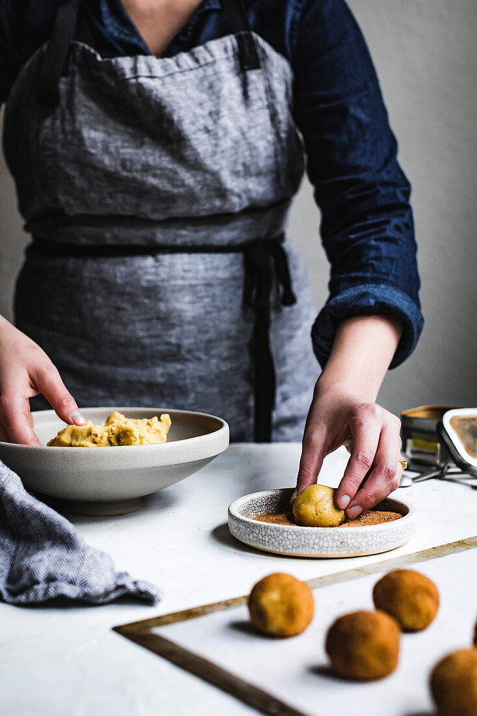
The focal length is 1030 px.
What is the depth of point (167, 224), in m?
1.10
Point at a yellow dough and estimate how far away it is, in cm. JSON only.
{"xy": [115, 431], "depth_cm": 78.2}
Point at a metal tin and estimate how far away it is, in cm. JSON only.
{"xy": [422, 434], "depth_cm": 97.1}
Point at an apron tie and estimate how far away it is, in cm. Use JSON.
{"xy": [259, 301], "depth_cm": 116.4}
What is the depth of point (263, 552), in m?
0.72
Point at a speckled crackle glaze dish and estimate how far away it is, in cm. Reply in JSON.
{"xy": [315, 534], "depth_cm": 69.2}
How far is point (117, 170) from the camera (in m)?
1.08
